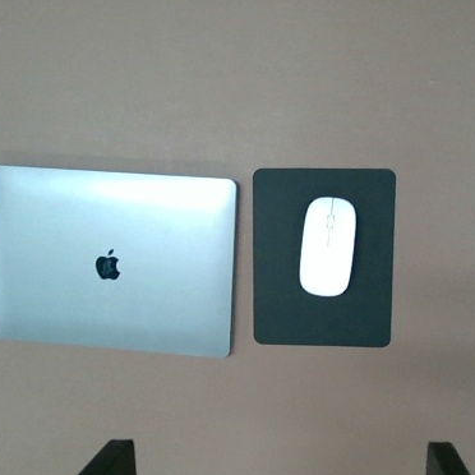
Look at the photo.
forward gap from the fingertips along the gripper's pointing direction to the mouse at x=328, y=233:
40 cm
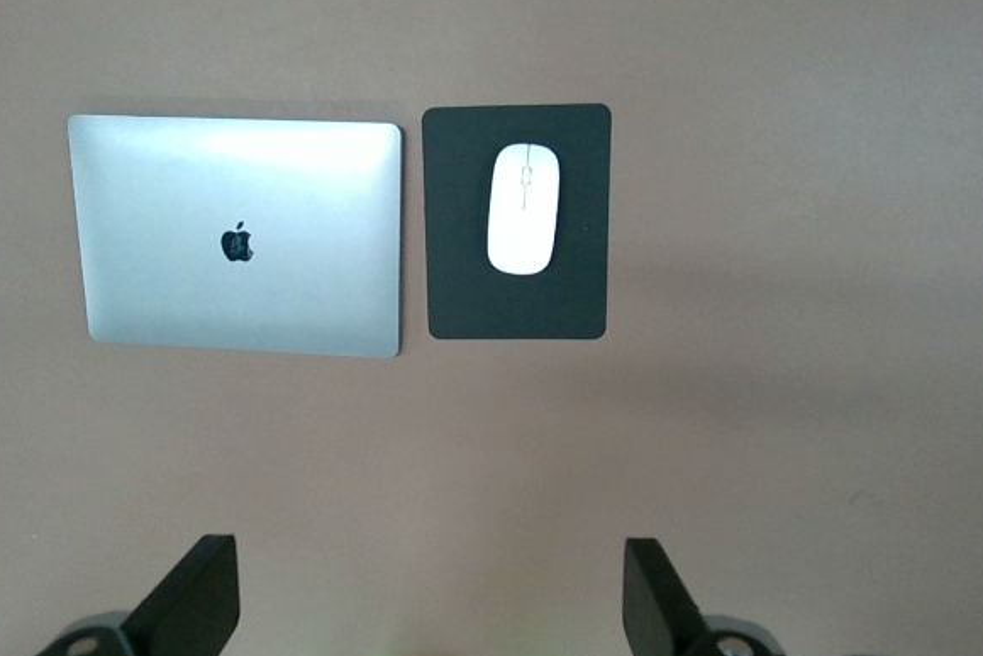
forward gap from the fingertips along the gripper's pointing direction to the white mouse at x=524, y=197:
41 cm
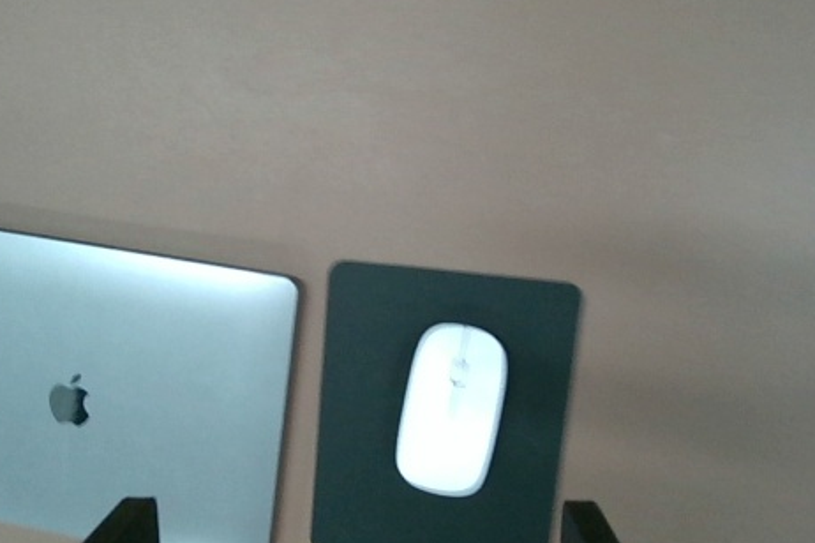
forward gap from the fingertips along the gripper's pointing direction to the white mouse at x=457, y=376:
27 cm
